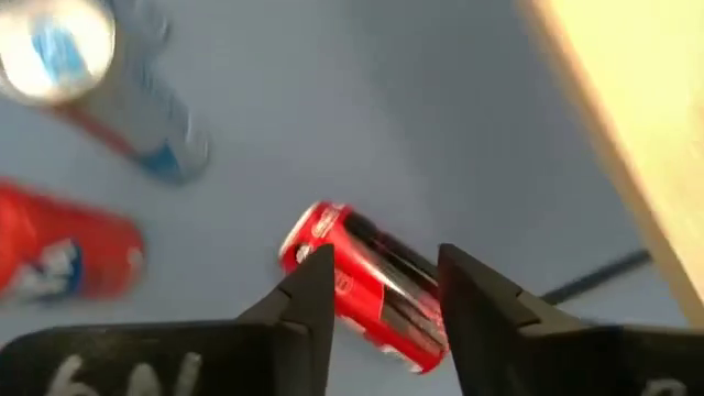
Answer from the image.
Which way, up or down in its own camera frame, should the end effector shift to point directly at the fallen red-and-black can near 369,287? Down.
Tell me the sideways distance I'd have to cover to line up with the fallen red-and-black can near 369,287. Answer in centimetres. 0.4 centimetres left.
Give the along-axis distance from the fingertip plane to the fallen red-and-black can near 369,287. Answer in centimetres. 5.4 centimetres.
